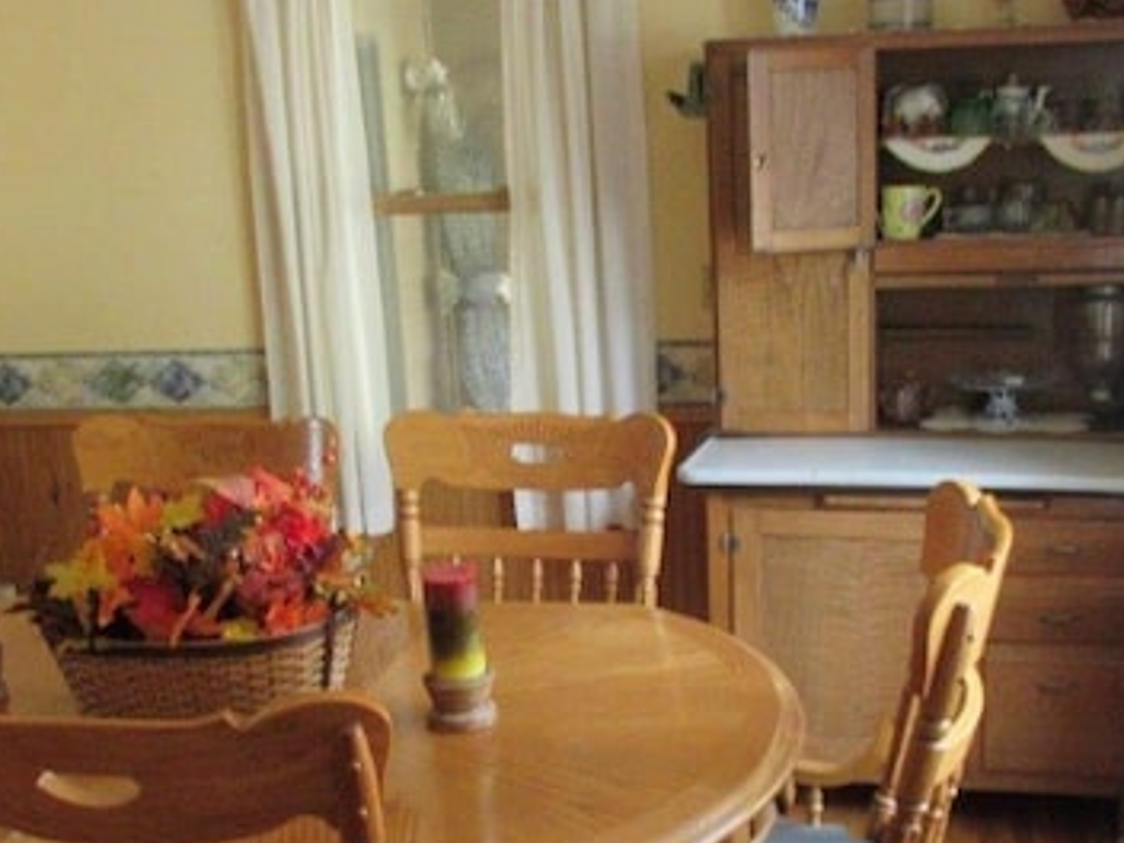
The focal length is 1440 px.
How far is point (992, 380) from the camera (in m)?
3.395
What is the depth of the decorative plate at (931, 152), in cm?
314.6
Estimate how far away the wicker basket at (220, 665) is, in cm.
174.1
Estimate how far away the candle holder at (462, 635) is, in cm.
179.3
